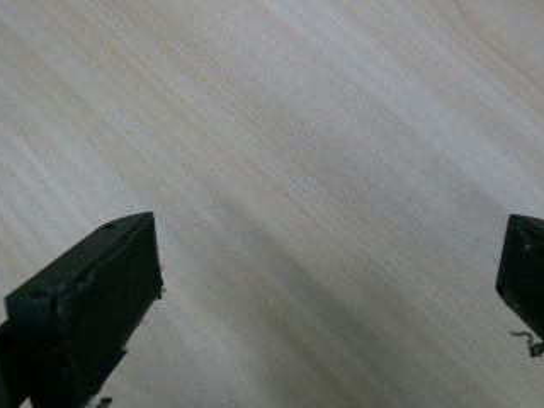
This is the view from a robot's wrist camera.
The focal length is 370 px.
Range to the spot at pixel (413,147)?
0.141 metres

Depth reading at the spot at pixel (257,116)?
0.148 metres

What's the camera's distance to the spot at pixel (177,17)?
0.159 metres

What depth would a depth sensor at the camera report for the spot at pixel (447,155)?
0.139 metres

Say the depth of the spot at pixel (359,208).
0.138 metres

